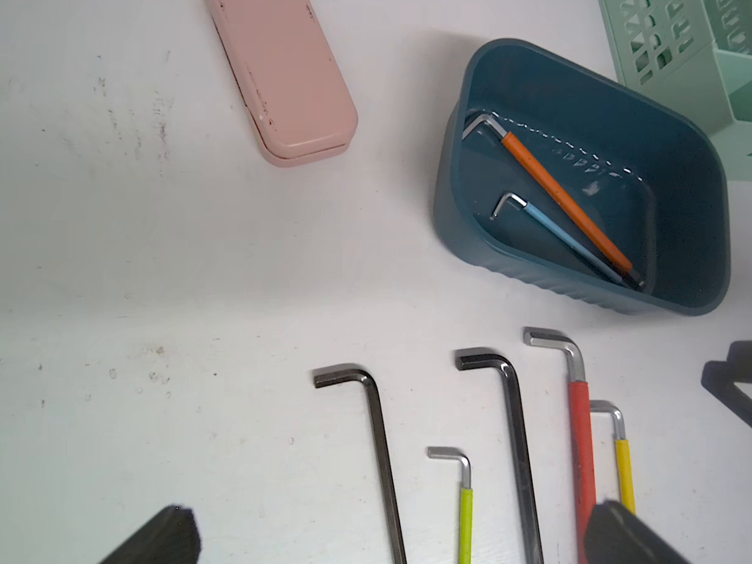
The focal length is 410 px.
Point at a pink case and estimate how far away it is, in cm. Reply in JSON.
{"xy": [297, 97], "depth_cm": 29.0}
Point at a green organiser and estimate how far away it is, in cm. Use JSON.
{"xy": [735, 31], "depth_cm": 40.0}
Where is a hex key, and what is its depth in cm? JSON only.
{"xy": [325, 376], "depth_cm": 27.8}
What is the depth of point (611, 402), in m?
0.346
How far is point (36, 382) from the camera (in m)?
0.236
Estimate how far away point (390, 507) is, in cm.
27.4
